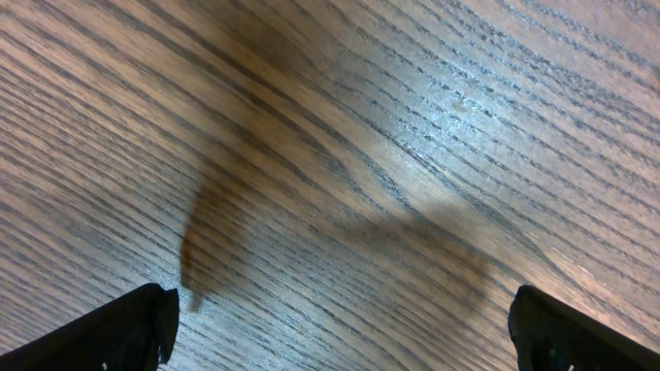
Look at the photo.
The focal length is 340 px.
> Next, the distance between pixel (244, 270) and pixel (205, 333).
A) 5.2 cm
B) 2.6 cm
B
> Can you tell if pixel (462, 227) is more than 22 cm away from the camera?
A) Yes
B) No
B
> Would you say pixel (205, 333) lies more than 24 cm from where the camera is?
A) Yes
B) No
B
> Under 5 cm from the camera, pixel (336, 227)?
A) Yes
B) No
B
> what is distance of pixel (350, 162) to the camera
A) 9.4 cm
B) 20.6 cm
A
